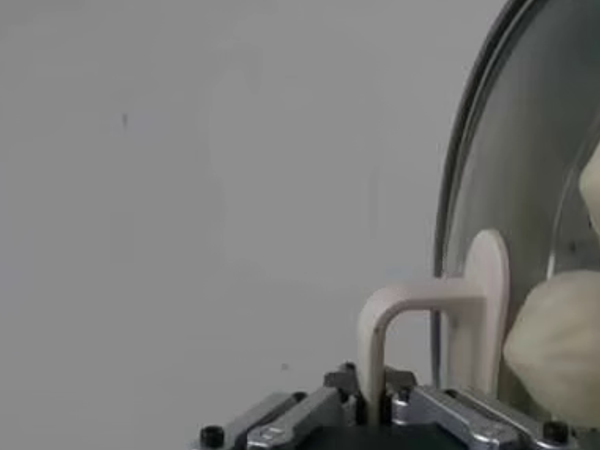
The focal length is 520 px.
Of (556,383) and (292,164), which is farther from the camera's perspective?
(292,164)

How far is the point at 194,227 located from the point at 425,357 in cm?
25.0

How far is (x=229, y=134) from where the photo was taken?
471 millimetres

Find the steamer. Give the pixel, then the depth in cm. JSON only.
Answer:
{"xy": [501, 150], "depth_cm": 25.6}

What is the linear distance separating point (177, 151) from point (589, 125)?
0.34m

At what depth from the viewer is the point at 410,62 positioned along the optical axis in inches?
18.04

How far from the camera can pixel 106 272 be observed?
491mm

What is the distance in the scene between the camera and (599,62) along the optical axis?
20.7 cm

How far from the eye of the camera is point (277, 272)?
481mm

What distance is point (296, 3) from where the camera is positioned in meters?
0.46

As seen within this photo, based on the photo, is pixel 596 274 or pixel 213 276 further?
pixel 213 276

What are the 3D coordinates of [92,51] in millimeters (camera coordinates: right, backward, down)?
(-180, -472, -150)

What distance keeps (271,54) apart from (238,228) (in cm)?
15.6

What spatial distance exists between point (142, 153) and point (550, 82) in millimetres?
357

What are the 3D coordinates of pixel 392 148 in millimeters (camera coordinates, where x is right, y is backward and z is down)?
(84, -466, -68)

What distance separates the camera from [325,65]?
0.46 m

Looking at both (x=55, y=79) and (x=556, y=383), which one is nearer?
(x=556, y=383)

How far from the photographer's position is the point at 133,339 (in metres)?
0.50
